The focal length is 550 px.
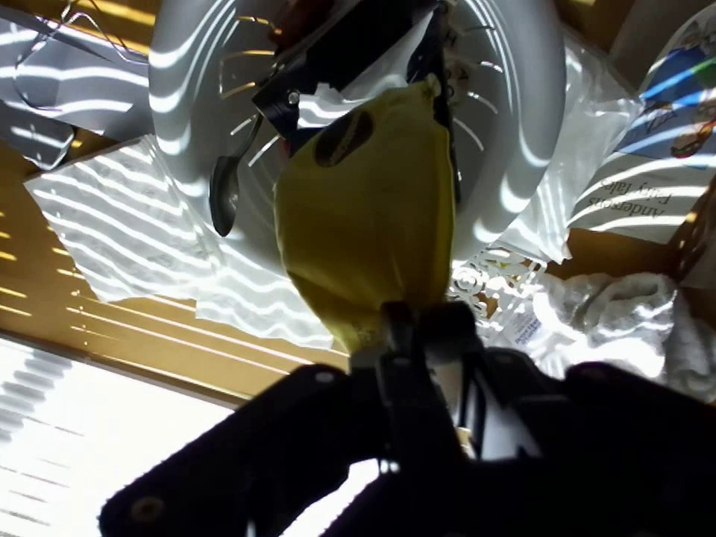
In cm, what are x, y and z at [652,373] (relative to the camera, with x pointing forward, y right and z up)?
(57.2, 29.7, -10.6)

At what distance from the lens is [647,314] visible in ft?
1.72

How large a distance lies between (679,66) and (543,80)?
0.16m

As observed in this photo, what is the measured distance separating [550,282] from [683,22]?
24.0 cm

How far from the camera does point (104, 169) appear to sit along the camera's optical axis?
541mm

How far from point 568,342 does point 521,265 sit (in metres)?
0.10

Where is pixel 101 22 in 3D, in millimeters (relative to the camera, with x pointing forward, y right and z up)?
(485, -234, 224)

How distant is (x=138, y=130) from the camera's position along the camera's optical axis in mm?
530

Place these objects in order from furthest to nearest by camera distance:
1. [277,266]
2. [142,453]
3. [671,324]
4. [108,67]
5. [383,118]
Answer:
[142,453]
[671,324]
[108,67]
[277,266]
[383,118]

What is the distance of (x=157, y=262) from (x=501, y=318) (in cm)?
37.8

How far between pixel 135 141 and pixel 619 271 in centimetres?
49.3

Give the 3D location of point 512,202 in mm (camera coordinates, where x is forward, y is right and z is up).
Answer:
(377, 103, 45)

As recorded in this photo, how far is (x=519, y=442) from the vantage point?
0.10m

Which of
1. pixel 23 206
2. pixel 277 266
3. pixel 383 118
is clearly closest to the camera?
pixel 383 118

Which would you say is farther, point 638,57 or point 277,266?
point 638,57

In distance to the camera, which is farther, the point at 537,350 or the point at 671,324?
the point at 537,350

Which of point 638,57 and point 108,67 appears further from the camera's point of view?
point 108,67

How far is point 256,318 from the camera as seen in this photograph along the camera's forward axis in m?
0.62

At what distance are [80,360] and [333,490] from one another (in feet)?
2.23

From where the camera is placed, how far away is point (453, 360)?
0.15 m

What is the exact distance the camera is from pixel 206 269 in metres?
0.59

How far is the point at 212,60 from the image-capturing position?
0.39 metres

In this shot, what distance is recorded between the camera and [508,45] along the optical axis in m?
0.36
